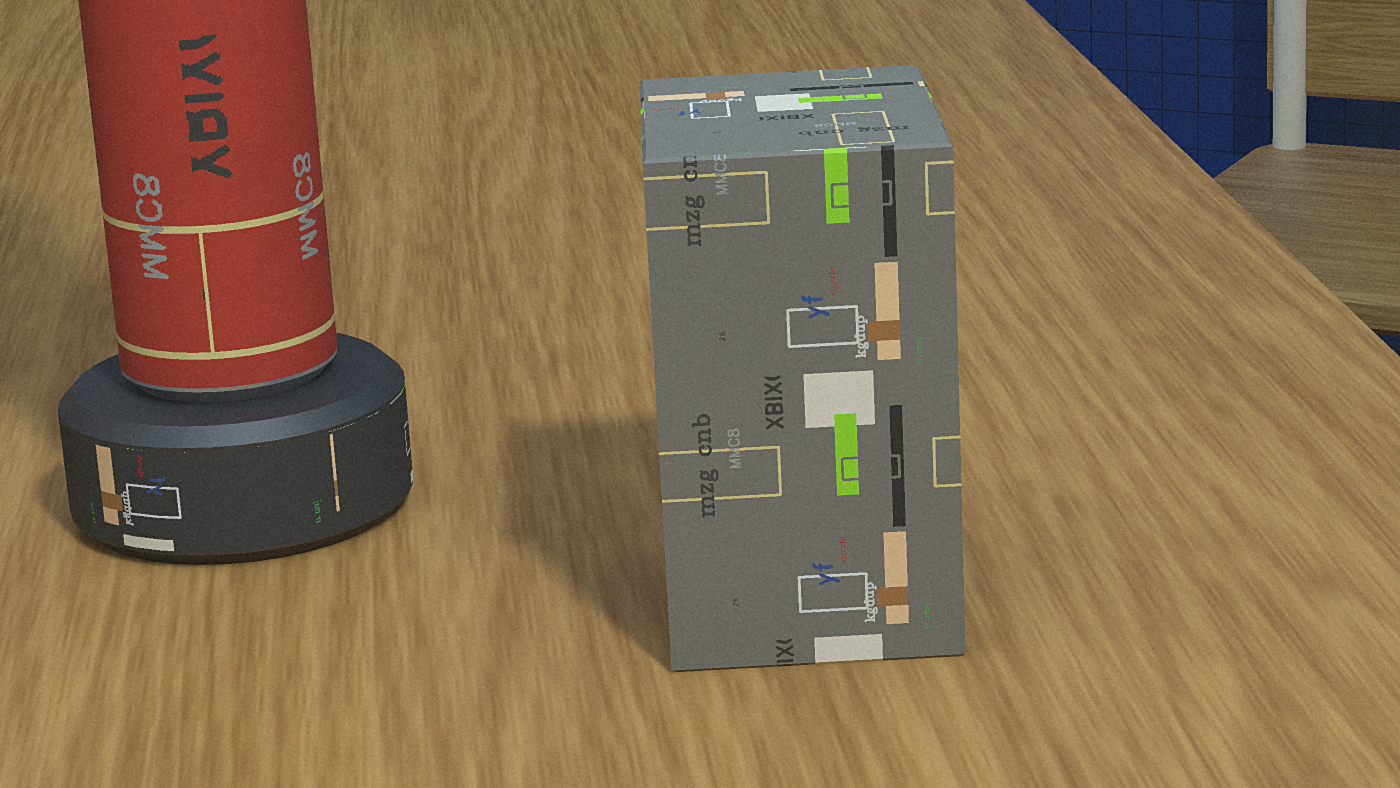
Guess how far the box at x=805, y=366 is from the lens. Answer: 65.0 cm
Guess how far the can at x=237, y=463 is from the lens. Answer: 73.4 cm
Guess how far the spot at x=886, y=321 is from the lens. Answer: 64.7 cm
